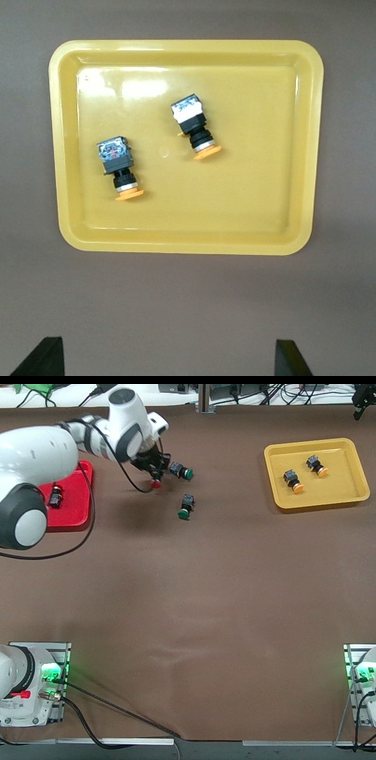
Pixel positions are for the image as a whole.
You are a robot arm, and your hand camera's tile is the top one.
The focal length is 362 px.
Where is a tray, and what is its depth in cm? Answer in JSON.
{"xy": [269, 187], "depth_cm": 48.4}
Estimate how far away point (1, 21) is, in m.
0.45
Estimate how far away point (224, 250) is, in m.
0.48
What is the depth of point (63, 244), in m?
0.51
